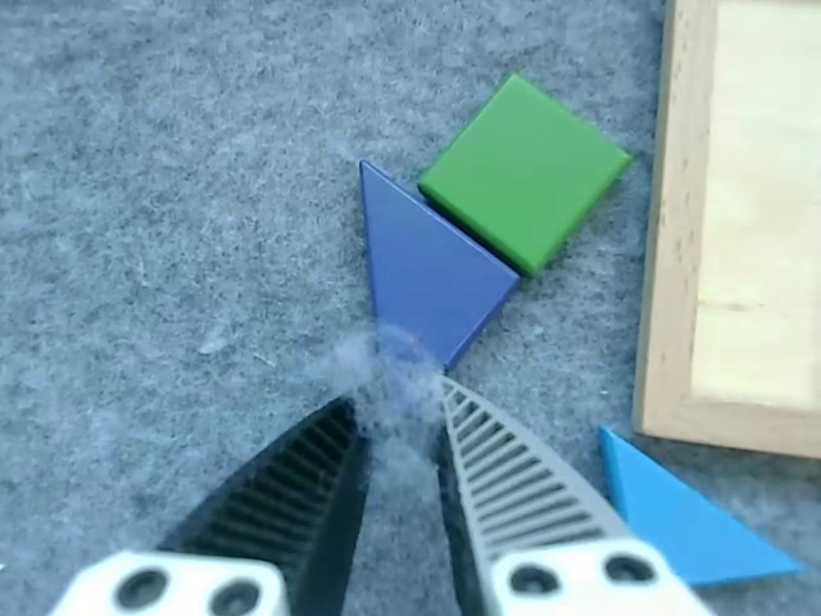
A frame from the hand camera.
- What distance is the light blue triangle at (708, 546) from the camera at?
- roughly 116 millimetres
- Judging by the image, how wide do you think the green square is?
- roughly 33 millimetres
- Depth estimate for the green square, please.
- roughly 130 millimetres
- How far is the green square at (529, 167) away from the light blue triangle at (708, 546)?
- roughly 87 millimetres
